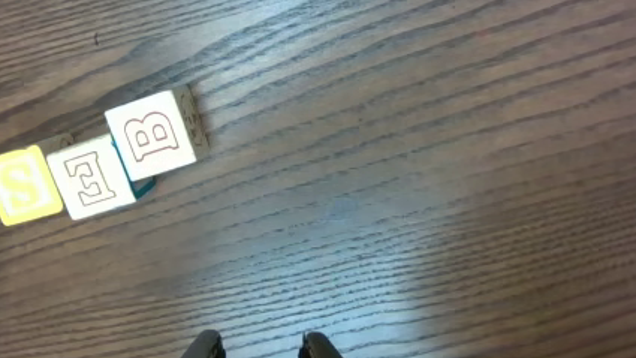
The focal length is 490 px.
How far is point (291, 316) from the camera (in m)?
0.240
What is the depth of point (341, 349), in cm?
24.3
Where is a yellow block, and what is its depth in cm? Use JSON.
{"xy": [15, 173], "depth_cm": 20.2}
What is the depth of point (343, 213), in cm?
22.5
